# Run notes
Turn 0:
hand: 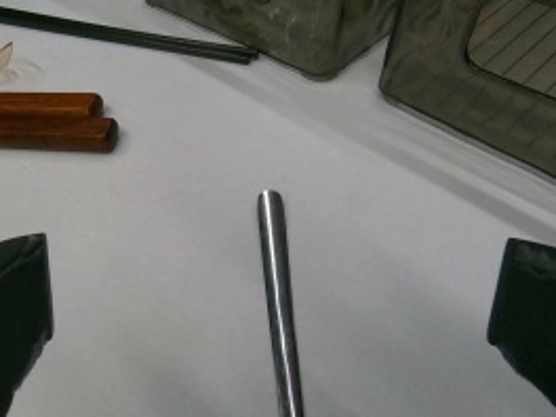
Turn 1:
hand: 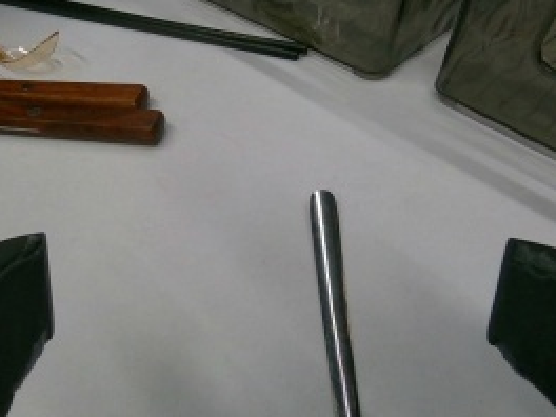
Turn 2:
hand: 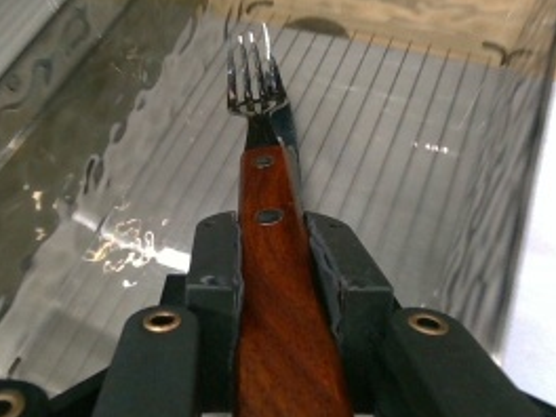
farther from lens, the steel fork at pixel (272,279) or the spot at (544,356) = the spot at (544,356)
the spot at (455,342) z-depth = 0.068 metres
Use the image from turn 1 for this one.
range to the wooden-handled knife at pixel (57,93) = 0.205 metres
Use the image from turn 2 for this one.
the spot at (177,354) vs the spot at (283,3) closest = the spot at (177,354)
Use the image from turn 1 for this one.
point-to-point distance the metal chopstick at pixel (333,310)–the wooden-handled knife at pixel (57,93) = 0.159 metres
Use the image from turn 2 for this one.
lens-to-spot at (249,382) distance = 0.070 metres
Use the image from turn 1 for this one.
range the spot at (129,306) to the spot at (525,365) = 0.112 metres
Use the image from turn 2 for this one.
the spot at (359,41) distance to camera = 0.263 metres
